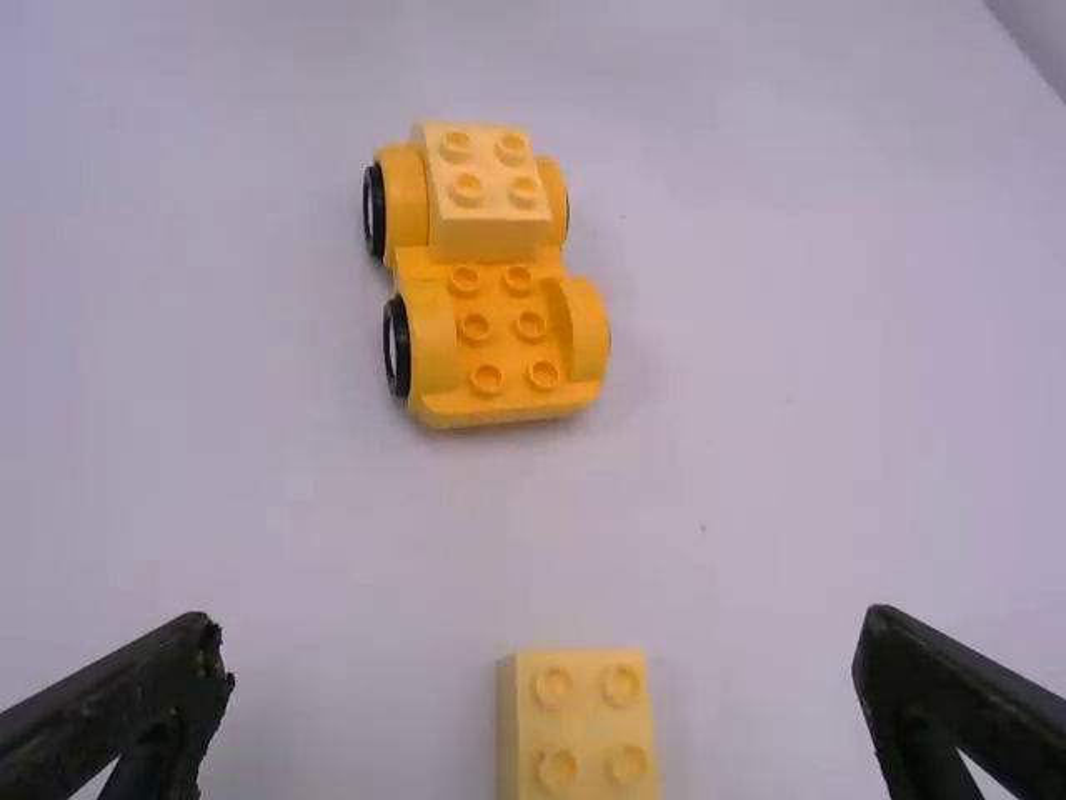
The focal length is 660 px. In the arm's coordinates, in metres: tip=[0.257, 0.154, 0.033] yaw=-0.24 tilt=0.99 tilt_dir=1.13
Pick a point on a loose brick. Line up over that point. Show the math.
Loose brick: at (578, 727)
Spot straight below the gripper: (451, 696)
Error right in the image ≈ 0.025 m
Error up in the image ≈ -0.008 m
Image right, in the arm's axes = (cos(yaw), sin(yaw)) = (cos(-0.24), sin(-0.24)) = (0.971, -0.238)
Image up, in the arm's axes = (-sin(yaw), cos(yaw)) = (0.238, 0.971)
Move = error right · image right + error up · image up = 0.025 · (0.971, -0.238) + (-0.008) · (0.238, 0.971) = (0.022, -0.014) m
Goal = tip + move = (0.257, 0.154) + (0.022, -0.014) = (0.279, 0.140) m
Distance to move = √(0.022² + (-0.014)²) = 0.026 m
Lined up already (within 0.02 m)? 0.026 ≥ 0.02, so no
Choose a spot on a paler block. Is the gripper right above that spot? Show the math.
Paler block: at (492, 225)
Spot straight below the gripper: (451, 696)
Error right in the image ≈ -0.003 m
Error up in the image ≈ 0.113 m
Image right, in the arm's axes = (cos(yaw), sin(yaw)) = (cos(-0.24), sin(-0.24)) = (0.971, -0.238)
Image up, in the arm's axes = (-sin(yaw), cos(yaw)) = (0.238, 0.971)
Move = error right · image right + error up · image up = -0.003 · (0.971, -0.238) + 0.113 · (0.238, 0.971) = (0.024, 0.110) m
Goal = tip + move = (0.257, 0.154) + (0.024, 0.110) = (0.281, 0.264) m
Distance to move = √(0.024² + 0.110²) = 0.113 m
Lined up (within 0.02 m)? 0.113 ≥ 0.02, so no
